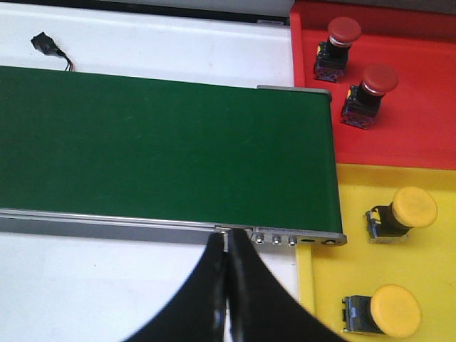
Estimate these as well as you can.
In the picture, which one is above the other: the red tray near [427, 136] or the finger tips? the red tray near [427, 136]
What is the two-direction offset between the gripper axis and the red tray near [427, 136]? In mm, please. right: 241, down: 51
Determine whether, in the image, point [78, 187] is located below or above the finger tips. above
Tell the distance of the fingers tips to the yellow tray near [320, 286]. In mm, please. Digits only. 258
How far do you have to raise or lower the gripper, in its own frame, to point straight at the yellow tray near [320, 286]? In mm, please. down: 161
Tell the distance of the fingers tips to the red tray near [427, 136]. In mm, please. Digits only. 404
